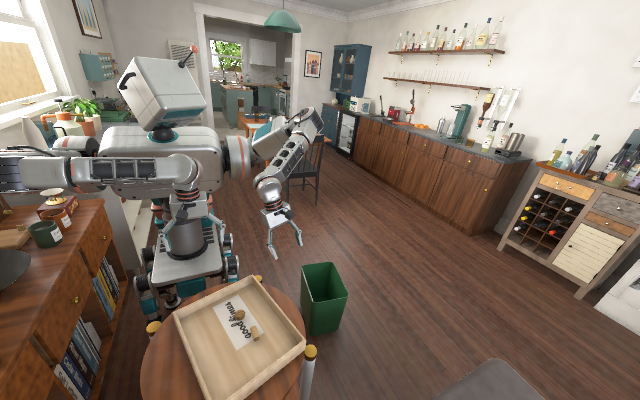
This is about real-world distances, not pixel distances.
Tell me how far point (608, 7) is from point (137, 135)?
3413mm

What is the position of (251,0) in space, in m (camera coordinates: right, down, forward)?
(-1.160, -3.379, 4.080)

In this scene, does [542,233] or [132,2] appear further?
[132,2]

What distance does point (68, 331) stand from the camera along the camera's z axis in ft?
2.813

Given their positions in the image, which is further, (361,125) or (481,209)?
(361,125)

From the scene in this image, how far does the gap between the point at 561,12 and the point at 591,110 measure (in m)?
0.934

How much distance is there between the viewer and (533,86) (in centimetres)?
240.6

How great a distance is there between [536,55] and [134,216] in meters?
3.821

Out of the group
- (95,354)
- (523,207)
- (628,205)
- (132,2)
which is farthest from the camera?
(132,2)

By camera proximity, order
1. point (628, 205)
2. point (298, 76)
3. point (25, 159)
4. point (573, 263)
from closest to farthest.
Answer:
point (25, 159) < point (628, 205) < point (573, 263) < point (298, 76)

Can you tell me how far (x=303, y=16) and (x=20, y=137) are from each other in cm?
458.4

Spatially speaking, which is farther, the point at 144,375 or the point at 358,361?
the point at 358,361

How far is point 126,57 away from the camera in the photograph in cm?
374.1

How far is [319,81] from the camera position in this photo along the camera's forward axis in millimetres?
5207

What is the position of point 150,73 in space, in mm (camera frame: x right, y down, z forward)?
(-515, -384, 731)

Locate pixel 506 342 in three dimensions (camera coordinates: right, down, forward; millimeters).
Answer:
(1245, 951, 1607)

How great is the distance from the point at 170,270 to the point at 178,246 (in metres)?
0.115

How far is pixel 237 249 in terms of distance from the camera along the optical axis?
2141mm

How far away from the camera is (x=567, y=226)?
2047 millimetres

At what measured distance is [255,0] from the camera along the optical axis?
4.093m

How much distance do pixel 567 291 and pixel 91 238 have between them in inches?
134.55

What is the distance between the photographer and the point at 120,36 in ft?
11.841

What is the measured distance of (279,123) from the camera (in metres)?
0.996
